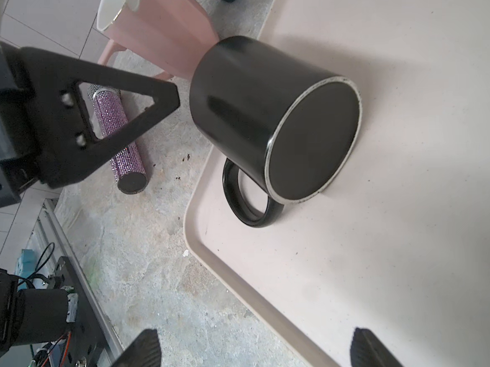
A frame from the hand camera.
Query: To make 'the mug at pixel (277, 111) is ___ the camera than the handle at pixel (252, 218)' true, which would you put in the blank, farther from or closer to?
A) closer to
B) farther from
Result: A
Query: If a depth image from this camera shows near things brighter, would the handle appear brighter than the mug?
A) no
B) yes
Result: A
